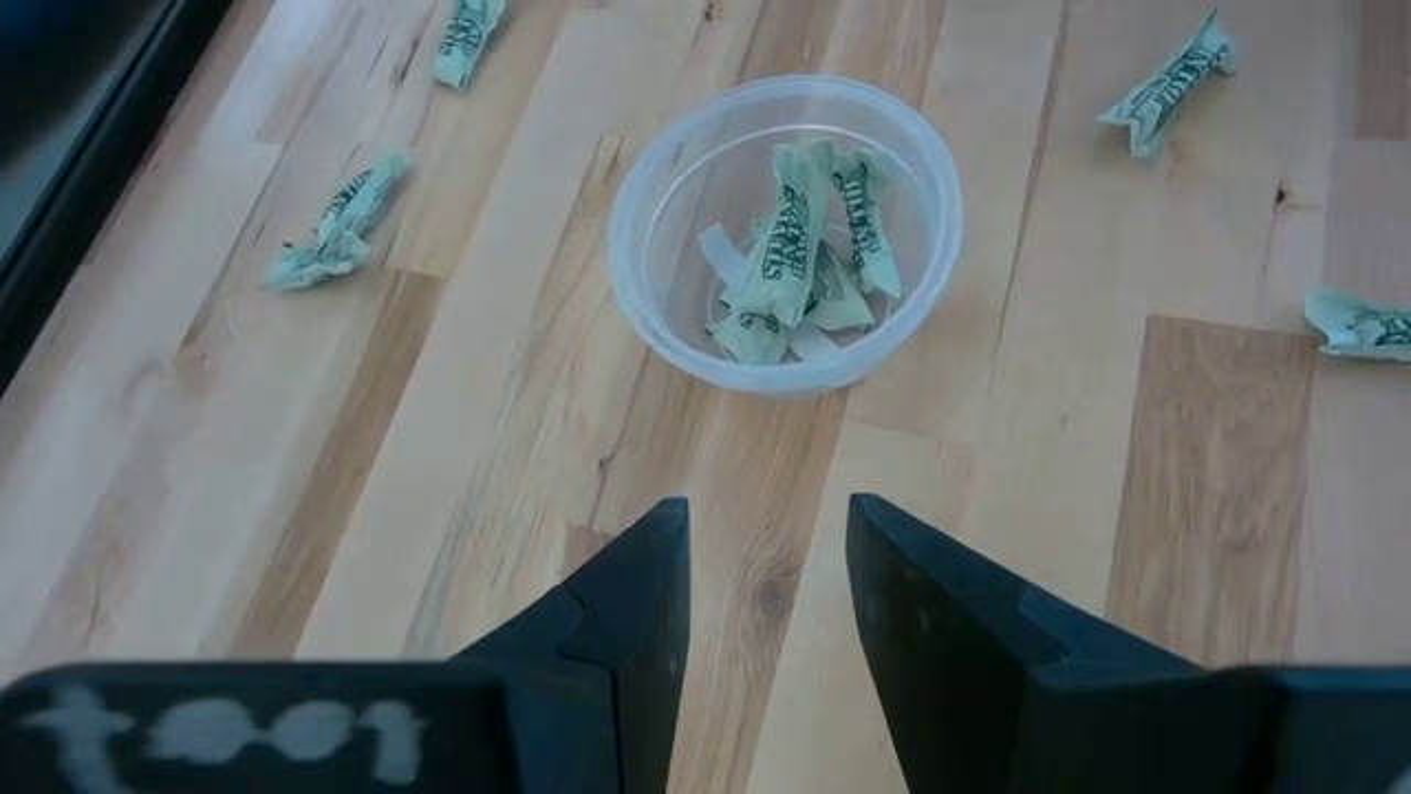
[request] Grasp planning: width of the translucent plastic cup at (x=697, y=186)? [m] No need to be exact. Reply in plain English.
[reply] The width across the translucent plastic cup at (x=697, y=186) works out to 0.11 m.
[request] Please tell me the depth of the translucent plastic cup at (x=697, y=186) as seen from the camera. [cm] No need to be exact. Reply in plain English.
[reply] Along the camera's viewing axis, the translucent plastic cup at (x=697, y=186) is 25 cm out.
